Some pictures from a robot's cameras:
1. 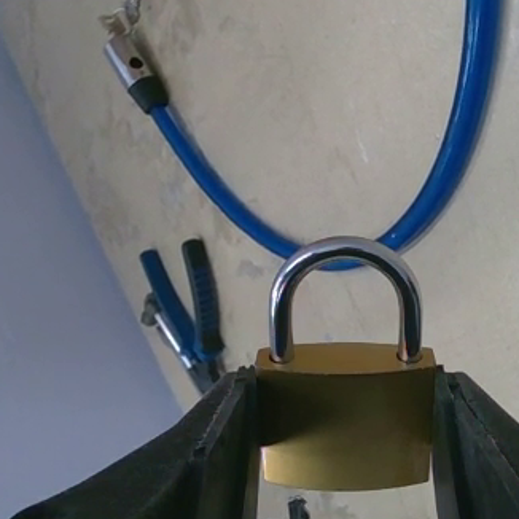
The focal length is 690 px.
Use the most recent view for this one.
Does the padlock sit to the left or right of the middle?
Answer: right
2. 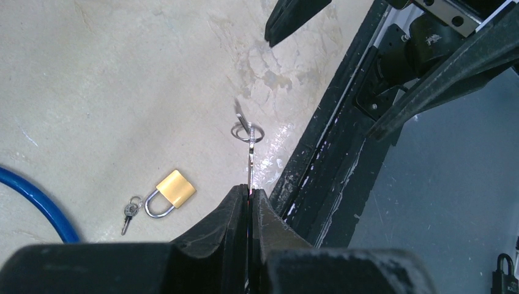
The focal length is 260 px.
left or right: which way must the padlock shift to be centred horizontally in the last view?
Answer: right
